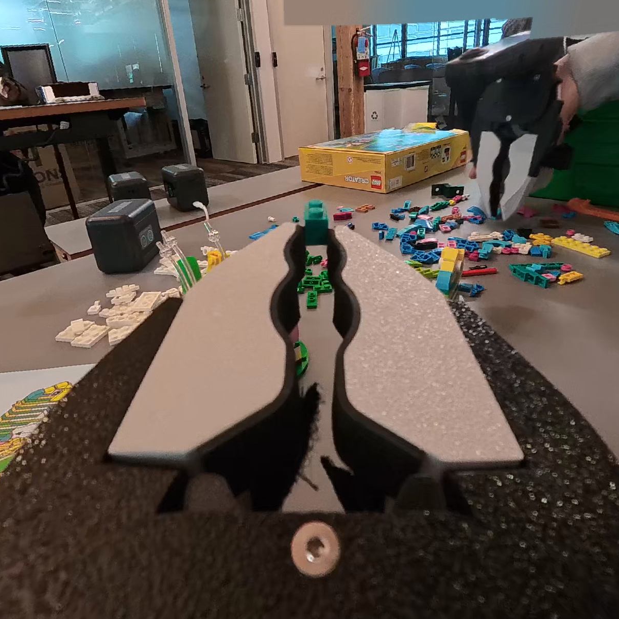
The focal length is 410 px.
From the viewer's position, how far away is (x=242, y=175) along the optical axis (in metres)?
4.274

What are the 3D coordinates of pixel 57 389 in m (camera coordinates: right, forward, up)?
(-0.158, 0.270, -0.047)

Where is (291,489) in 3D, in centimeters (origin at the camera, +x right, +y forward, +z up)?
(-0.8, 19.7, -7.8)

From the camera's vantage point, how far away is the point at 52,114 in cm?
145.9

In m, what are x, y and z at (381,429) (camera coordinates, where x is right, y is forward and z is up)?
(0.012, 0.070, -0.019)

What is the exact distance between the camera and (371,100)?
453.1 cm

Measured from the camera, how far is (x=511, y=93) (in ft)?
1.276

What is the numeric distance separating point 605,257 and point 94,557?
44.8 cm

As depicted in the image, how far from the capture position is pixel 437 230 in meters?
0.469

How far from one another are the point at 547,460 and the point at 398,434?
22 mm

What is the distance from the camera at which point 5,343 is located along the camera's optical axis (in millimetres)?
322

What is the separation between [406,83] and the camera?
4381 millimetres

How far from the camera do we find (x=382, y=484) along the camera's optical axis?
76mm

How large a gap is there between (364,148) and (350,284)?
614 millimetres

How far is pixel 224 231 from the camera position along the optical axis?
51.7 centimetres
